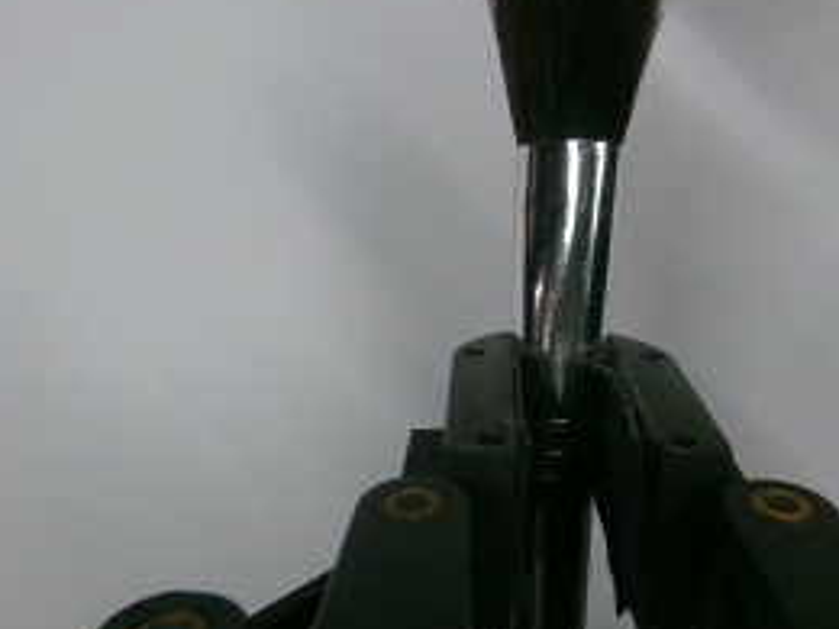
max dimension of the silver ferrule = 1 inch
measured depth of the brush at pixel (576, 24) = 3 inches
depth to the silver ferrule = 3 inches
